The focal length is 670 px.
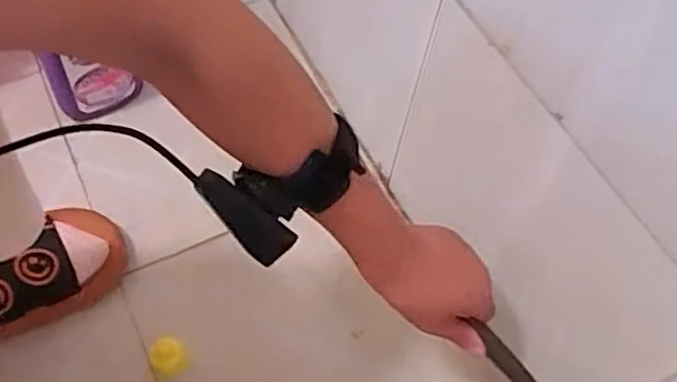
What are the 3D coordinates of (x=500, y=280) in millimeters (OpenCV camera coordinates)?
(132, 73, 551)

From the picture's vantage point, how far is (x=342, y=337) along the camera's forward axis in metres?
0.617

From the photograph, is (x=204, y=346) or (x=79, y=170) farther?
(x=79, y=170)

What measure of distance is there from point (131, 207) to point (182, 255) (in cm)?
9.6

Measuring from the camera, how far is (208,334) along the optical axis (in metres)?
0.609

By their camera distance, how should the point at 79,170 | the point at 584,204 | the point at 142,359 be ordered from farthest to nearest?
the point at 79,170 → the point at 142,359 → the point at 584,204

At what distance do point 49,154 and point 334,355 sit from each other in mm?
354

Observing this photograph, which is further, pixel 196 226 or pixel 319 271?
pixel 196 226

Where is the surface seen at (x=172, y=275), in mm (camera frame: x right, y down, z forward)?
(-161, 82, 637)

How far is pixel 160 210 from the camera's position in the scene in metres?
0.703

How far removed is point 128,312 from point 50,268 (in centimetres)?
8.1

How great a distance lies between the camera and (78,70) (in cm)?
65.6

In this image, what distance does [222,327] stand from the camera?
2.008 feet

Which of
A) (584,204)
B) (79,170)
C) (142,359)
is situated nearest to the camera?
(584,204)

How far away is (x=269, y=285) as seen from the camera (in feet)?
2.065

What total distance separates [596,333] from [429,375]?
0.156 m

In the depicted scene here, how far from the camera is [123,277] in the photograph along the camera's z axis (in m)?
0.627

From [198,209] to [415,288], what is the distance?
1.065 feet

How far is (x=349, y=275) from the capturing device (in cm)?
63.5

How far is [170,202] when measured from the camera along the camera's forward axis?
702mm

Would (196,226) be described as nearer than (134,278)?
No

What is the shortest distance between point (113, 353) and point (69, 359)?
41 mm

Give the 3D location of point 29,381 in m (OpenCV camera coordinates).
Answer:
(-0.279, 0.172, 0.588)
